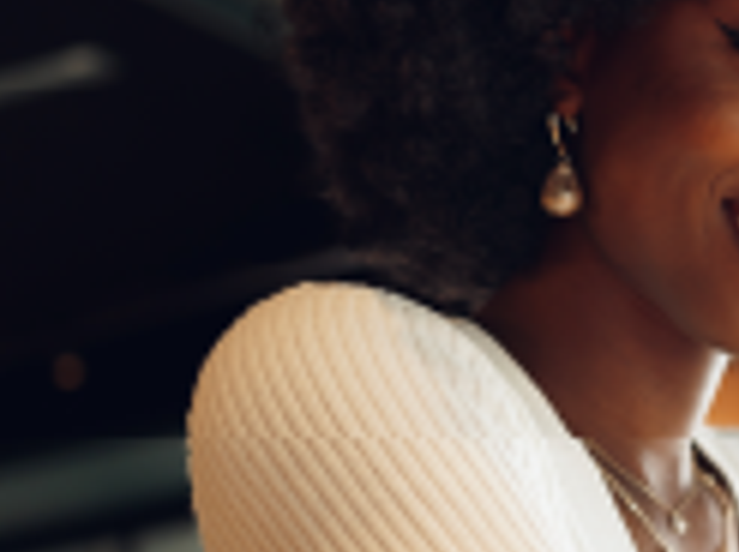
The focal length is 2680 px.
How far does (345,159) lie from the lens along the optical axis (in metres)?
1.18

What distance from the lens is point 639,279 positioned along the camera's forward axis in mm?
993

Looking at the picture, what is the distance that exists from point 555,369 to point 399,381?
0.19m

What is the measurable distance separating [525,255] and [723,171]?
0.60ft

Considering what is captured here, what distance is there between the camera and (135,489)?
6.41 m

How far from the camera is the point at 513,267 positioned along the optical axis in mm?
1131

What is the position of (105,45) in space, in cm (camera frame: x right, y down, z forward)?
(-47, -44, 541)

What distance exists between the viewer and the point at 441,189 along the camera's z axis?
1.13 m

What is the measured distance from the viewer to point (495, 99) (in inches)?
44.2

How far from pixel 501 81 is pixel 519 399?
0.24m

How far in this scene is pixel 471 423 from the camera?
824mm

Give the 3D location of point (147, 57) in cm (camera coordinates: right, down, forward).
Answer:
(-40, -43, 546)

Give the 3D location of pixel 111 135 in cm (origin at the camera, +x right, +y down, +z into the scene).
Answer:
(-50, -29, 586)

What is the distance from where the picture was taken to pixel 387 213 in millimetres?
1187

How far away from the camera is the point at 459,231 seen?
1.13 m
